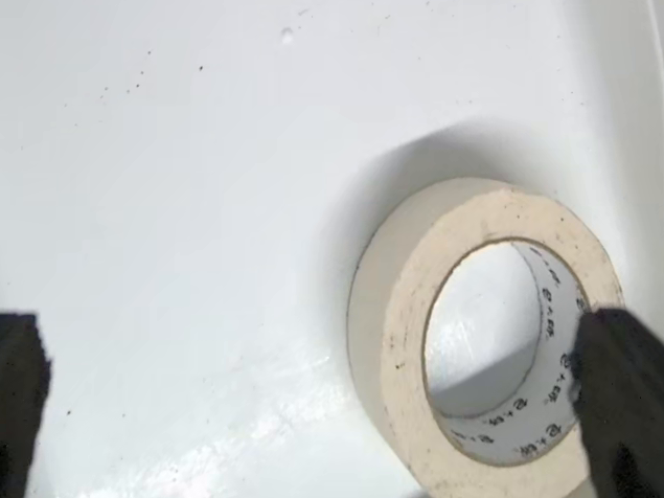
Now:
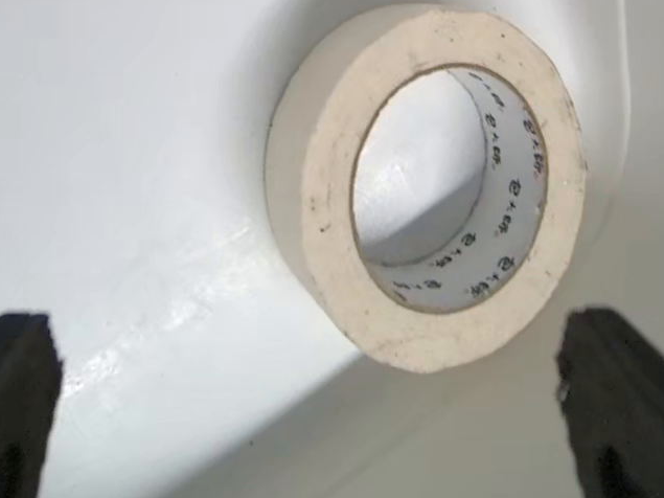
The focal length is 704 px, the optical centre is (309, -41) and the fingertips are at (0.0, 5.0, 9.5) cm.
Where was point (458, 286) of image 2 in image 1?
[509, 444]
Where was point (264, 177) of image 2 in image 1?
[347, 314]
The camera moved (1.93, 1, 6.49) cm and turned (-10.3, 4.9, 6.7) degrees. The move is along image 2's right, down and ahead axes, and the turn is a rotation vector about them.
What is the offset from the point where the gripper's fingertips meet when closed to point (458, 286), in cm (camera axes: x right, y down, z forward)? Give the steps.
Same point in image 1: (509, 444)
Lens distortion: small, but non-square pixels can throw off triangulation
Depth by eye: about 25.3 cm
Right of the camera: about 5.4 cm
Down from the camera: about 11.0 cm
Offset = (right, down, depth) - fingertips = (5.4, 11.0, 25.3) - (0.0, 5.0, 9.5) = (5.4, 6.0, 15.8) cm
If I closed now, would that point be between the fingertips? no
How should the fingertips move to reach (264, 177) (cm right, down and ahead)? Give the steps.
Same point in image 1: (347, 314)
Lens distortion: small
With the camera's turn undone = (347, 314) rotated by (10.3, -4.9, -6.7) degrees = (317, 164)
Disparity in x = 317 - 264 = 53 px
Pixels from centre = 317 - 309 = 8 px
Depth = (focal length * move right - pixels from centre * move ahead) / disparity = (704 * 1.93 - 8 * 6.49) / 53 = (1358.72 - 51.92) / 53 = 1306.8 / 53 = 24.7 cm
Right of the camera: about -1.6 cm
Down from the camera: about 7.2 cm
Offset = (right, down, depth) - fingertips = (-1.6, 7.2, 24.7) - (0.0, 5.0, 9.5) = (-1.6, 2.2, 15.2) cm
If I closed now, would that point be between the fingertips? no
